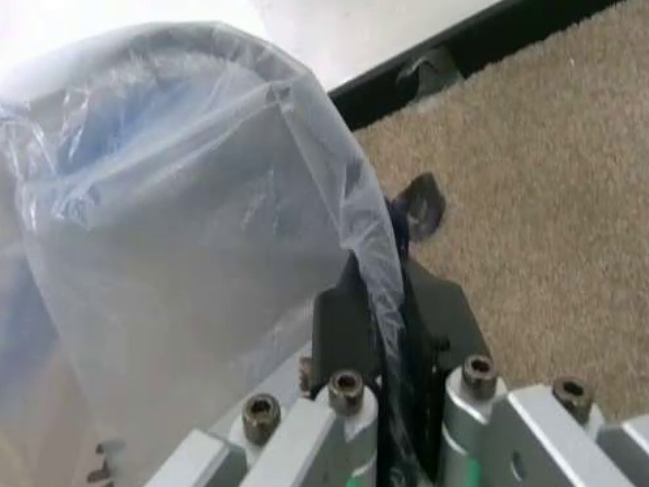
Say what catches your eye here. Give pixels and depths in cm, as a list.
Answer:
- bag (167, 246): 15.7 cm

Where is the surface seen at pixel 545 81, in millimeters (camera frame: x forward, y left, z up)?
(432, -225, 123)

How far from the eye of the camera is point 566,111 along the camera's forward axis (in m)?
0.409

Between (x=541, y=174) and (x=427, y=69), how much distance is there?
0.149 meters

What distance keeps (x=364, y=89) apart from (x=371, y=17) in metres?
0.061

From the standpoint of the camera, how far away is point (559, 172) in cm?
38.7

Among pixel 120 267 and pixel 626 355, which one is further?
pixel 626 355

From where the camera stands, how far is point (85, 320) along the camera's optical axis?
168 mm

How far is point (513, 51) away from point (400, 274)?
42.3cm

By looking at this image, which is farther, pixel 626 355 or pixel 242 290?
pixel 626 355

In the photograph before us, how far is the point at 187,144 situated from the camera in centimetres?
14.6

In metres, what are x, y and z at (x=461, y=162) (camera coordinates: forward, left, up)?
(0.439, -0.142, 0.062)

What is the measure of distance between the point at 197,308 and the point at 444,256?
295mm

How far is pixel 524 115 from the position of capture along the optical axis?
428mm

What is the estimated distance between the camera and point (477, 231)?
40.1cm

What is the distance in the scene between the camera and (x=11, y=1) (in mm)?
421

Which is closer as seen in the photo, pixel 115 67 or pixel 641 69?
pixel 115 67

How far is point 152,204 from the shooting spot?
0.152 meters
